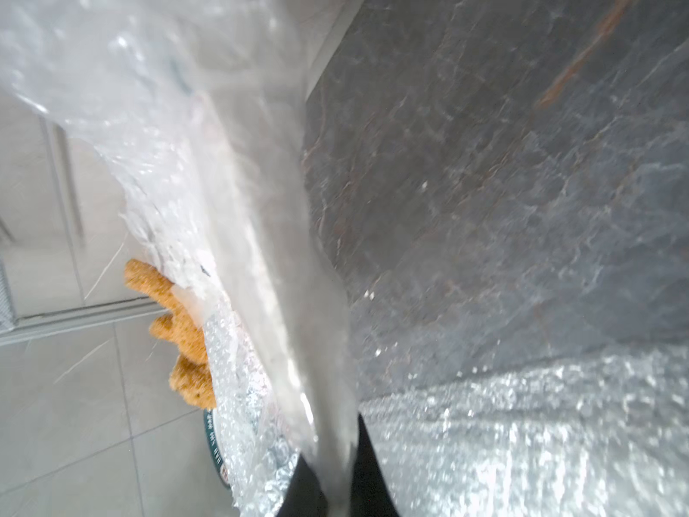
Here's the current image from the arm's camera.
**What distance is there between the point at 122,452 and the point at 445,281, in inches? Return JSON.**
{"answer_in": 32}

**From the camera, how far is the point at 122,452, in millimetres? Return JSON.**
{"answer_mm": 651}

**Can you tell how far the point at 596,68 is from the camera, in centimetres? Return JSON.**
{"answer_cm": 15}

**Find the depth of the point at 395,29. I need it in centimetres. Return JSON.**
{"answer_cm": 24}

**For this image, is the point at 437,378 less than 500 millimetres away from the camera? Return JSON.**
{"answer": true}

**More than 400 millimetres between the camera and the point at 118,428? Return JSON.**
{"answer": true}

